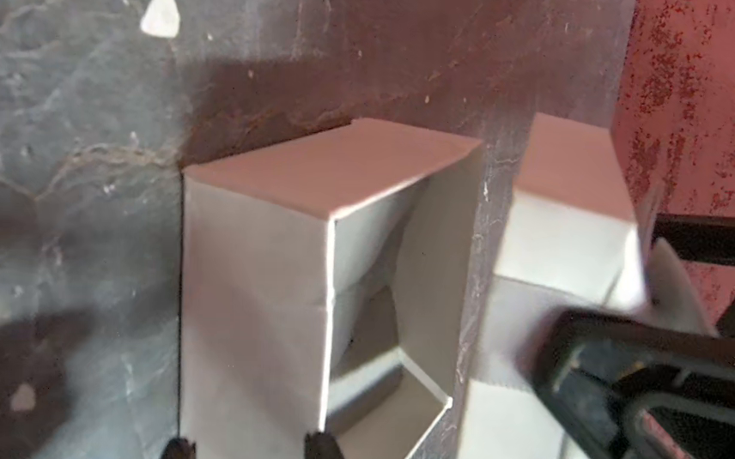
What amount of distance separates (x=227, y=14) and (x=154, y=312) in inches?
2.24

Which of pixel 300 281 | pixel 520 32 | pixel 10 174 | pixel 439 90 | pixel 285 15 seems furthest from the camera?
pixel 520 32

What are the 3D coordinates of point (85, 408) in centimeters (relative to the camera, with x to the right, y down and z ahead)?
(-5.0, 3.0, 10.1)

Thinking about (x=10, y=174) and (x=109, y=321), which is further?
(x=109, y=321)

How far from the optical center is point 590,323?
10.6 centimetres

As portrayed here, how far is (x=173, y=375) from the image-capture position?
0.395 ft

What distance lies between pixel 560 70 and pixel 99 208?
0.344 metres

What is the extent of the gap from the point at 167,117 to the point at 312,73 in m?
0.048

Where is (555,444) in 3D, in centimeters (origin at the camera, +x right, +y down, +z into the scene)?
(3.1, 3.4, 11.6)

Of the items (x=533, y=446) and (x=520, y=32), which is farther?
(x=520, y=32)

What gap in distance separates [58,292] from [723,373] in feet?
0.335

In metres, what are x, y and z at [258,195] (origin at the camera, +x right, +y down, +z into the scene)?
(-0.019, -0.006, 0.100)

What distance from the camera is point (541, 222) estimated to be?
102 mm

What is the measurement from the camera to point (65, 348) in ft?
0.306

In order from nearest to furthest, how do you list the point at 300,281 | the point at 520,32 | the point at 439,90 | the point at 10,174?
the point at 10,174 < the point at 300,281 < the point at 439,90 < the point at 520,32

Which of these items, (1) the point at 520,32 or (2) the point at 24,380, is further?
(1) the point at 520,32

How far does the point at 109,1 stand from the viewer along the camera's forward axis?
8.3 centimetres

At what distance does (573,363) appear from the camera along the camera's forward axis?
107 millimetres

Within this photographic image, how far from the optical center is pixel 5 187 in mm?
76

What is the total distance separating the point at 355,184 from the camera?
110 millimetres

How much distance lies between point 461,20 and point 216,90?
13.5 centimetres

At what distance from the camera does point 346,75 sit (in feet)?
0.506
